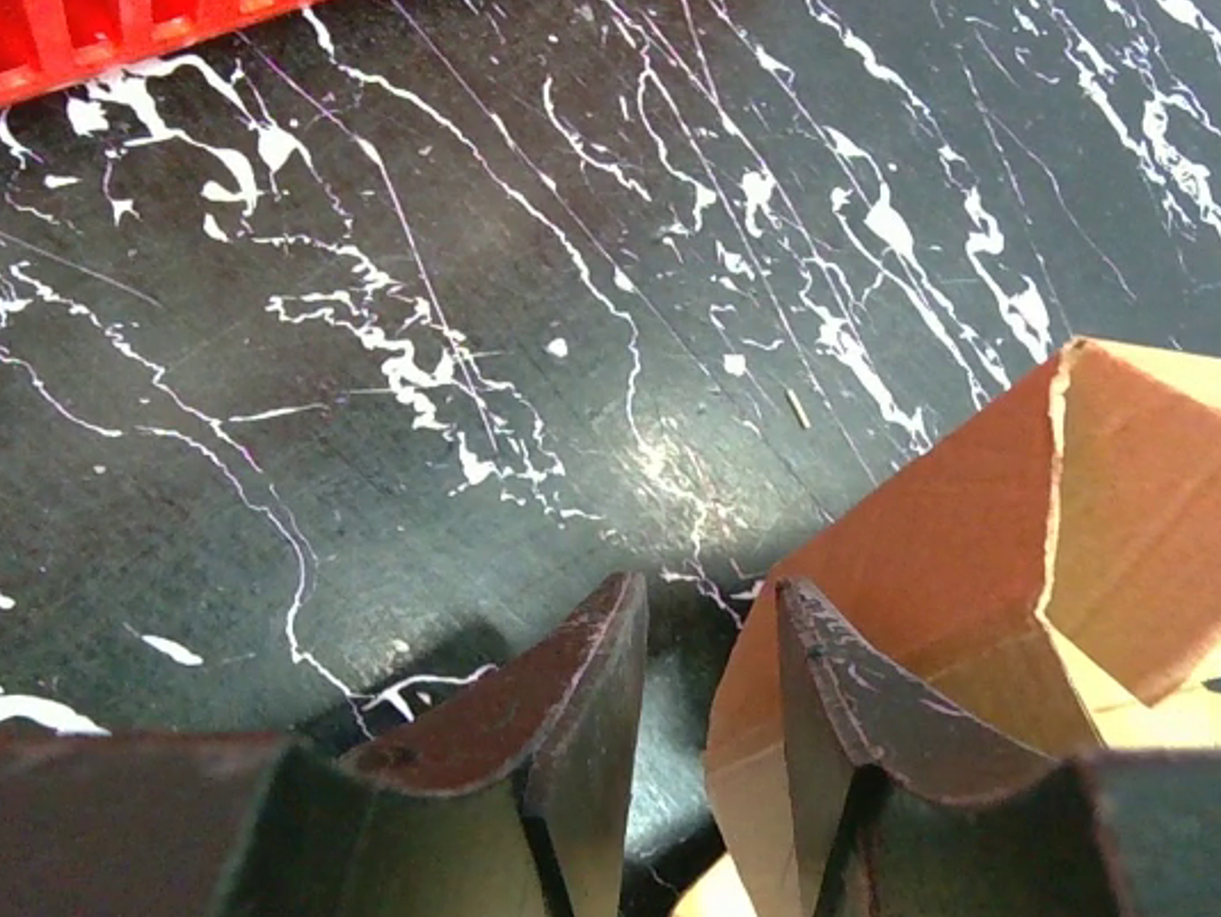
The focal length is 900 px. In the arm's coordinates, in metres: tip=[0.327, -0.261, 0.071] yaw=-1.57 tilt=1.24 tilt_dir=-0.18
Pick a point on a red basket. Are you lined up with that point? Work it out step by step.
Red basket: pixel (83, 1)
Going straight down, the gripper lands at: (582, 644)
Offset right in the image ≈ -0.110 m
Offset up in the image ≈ 0.095 m
Image right, in the arm's axes = (cos(yaw), sin(yaw)) = (cos(-1.57), sin(-1.57)) = (0.001, -1.000)
Image up, in the arm's axes = (-sin(yaw), cos(yaw)) = (1.000, 0.001)
Move = offset right × image right + offset up × image up = -0.110 × (0.001, -1.000) + 0.095 × (1.000, 0.001) = (0.095, 0.110) m
New position = tip + move = (0.327, -0.261) + (0.095, 0.110) = (0.422, -0.151) m
Length of the move = √(0.095² + 0.110²) = 0.145 m
Lined up (within 0.02 m)? 0.145 ≥ 0.02, so no
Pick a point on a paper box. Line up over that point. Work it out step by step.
Paper box: pixel (1084, 556)
Going straight down, the gripper lands at: (582, 644)
Offset right in the image ≈ 0.040 m
Offset up in the image ≈ 0.003 m
Image right, in the arm's axes = (cos(yaw), sin(yaw)) = (cos(-1.57), sin(-1.57)) = (0.001, -1.000)
Image up, in the arm's axes = (-sin(yaw), cos(yaw)) = (1.000, 0.001)
Move = offset right × image right + offset up × image up = 0.040 × (0.001, -1.000) + 0.003 × (1.000, 0.001) = (0.003, -0.040) m
New position = tip + move = (0.327, -0.261) + (0.003, -0.040) = (0.330, -0.301) m
Length of the move = √(0.003² + (-0.040)²) = 0.040 m
Lined up to begin with (within 0.02 m)? 0.040 ≥ 0.02, so no
